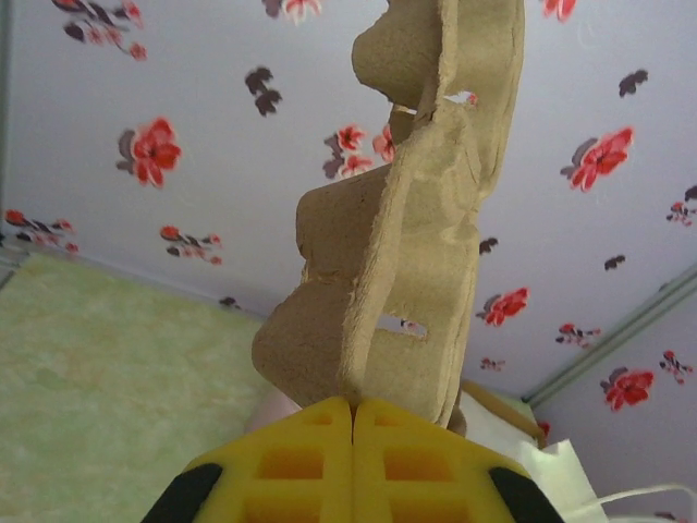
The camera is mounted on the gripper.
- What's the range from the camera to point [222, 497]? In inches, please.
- 2.2 in
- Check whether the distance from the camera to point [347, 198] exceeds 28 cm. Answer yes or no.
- no
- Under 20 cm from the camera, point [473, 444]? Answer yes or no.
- yes
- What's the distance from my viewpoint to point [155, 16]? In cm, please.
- 53.3 cm
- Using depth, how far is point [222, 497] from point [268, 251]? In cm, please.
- 72.7 cm
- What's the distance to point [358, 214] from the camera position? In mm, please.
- 115 mm
